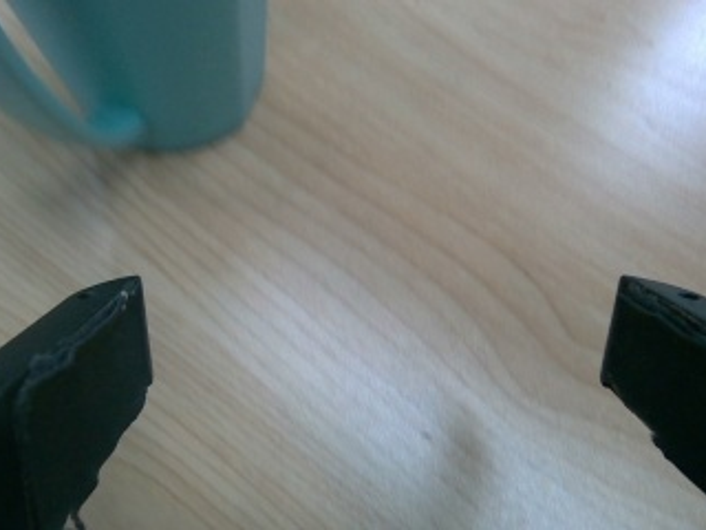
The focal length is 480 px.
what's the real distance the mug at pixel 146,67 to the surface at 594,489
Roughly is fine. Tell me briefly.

It's about 178 millimetres.

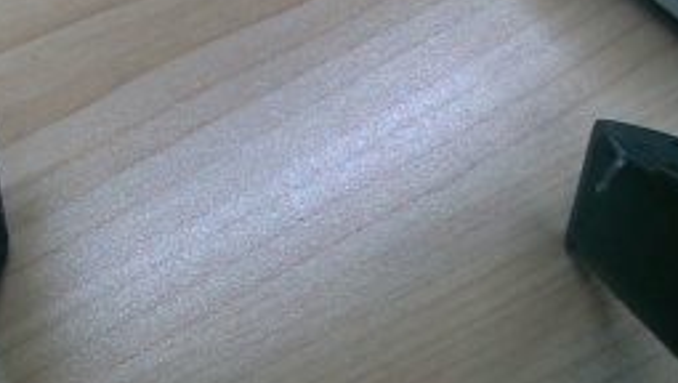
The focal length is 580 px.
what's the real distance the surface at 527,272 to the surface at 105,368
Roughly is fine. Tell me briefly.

It's about 72 millimetres.

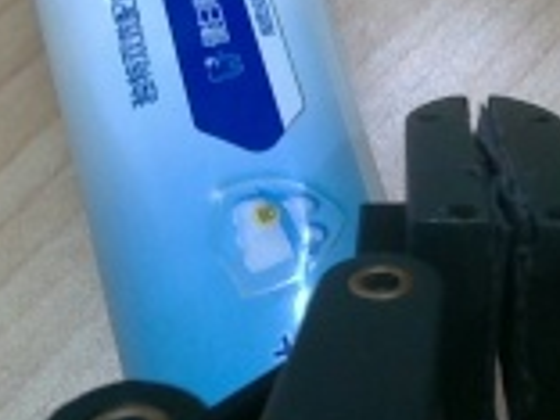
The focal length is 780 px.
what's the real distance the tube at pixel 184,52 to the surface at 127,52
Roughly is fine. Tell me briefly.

It's about 8 millimetres.

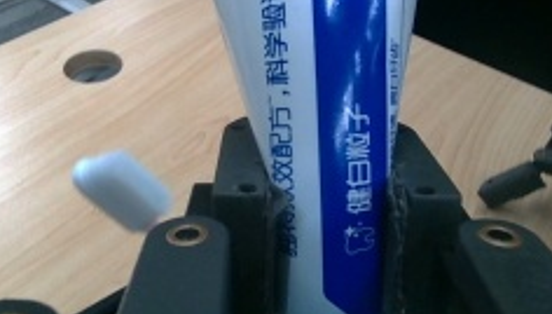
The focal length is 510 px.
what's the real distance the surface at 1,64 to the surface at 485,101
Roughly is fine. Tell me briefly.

It's about 419 millimetres.

